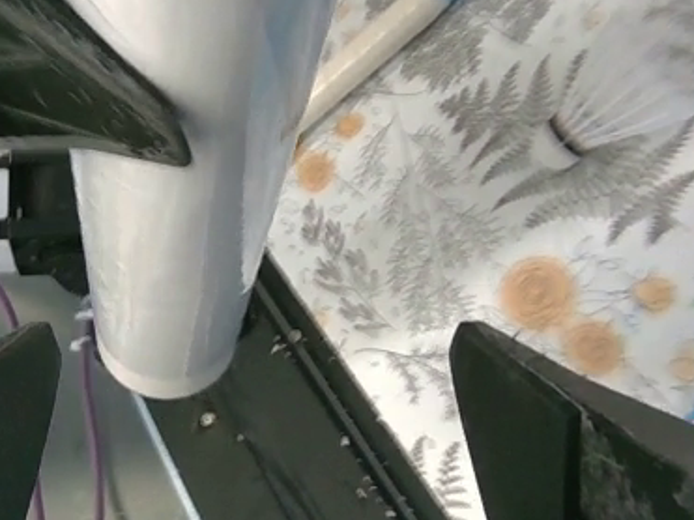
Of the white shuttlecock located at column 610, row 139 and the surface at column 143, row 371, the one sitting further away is the white shuttlecock located at column 610, row 139.
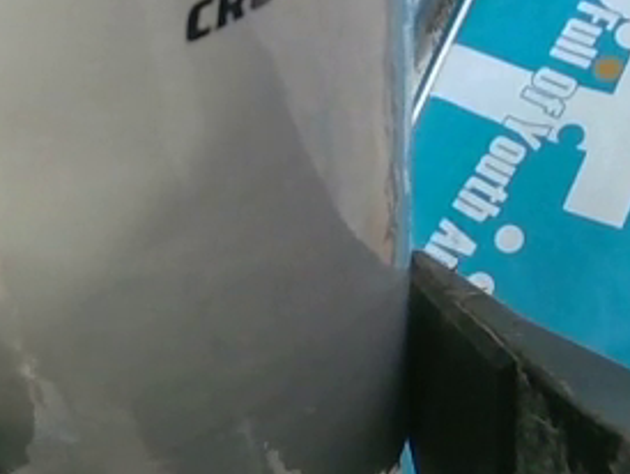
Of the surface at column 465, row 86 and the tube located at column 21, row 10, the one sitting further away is the surface at column 465, row 86.
